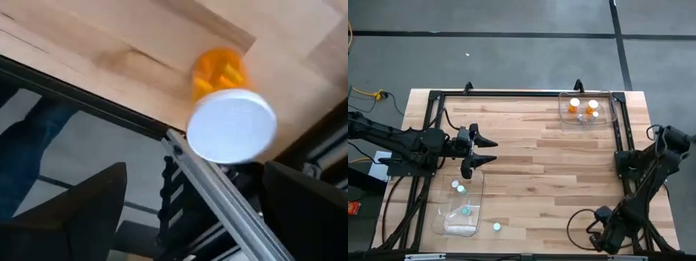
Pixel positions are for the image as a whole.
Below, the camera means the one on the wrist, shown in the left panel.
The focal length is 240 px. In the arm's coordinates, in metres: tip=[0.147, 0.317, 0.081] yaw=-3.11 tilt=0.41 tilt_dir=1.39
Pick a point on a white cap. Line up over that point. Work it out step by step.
White cap: at (225, 109)
Where the gripper would land: (199, 141)
Error right in the image ~ 0.011 m
Error up in the image ~ 0.021 m
Image right, in the arm's axes = (cos(yaw), sin(yaw)) = (cos(-3.11), sin(-3.11)) = (-1.000, -0.032)
Image up, in the arm's axes = (-sin(yaw), cos(yaw)) = (0.032, -1.000)
Move = error right * image right + error up * image up = 0.011 * (-1.000, -0.032) + 0.021 * (0.032, -1.000) = (-0.010, -0.021) m
Goal = tip + move = (0.147, 0.317) + (-0.010, -0.021) = (0.137, 0.296) m
Distance to move = sqrt((-0.010)**2 + (-0.021)**2) = 0.023 m
Lined up before the move (within 0.02 m)? 0.023 >= 0.02, so no
